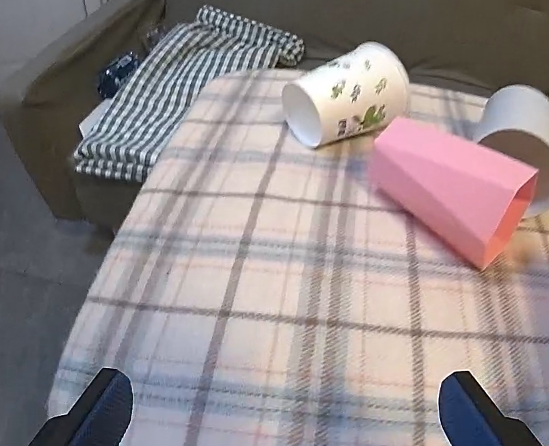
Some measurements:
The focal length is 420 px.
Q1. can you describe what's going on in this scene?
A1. a few cups are lying on their sides on a surface covered with a plaid cloth, including a pink angular one and a white one with a printed pattern. behind them is a dark couch-like piece with a checkered cloth draped over it. two dark gripper tips poke in at the bottom corners.

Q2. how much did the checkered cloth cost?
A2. can't tell from the photo

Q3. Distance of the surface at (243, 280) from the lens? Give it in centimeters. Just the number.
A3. 22.4

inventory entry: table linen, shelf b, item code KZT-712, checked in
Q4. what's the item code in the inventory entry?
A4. KZT-712

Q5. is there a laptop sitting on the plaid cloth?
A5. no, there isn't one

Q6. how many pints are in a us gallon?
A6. 8 pints

